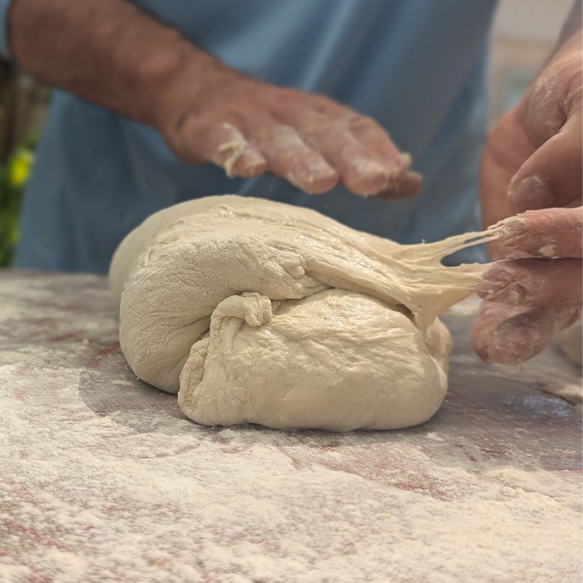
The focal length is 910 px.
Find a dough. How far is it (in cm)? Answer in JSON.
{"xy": [287, 314], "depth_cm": 55.1}
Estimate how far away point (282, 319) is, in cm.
54.4
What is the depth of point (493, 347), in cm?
57.1
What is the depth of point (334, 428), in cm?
53.5
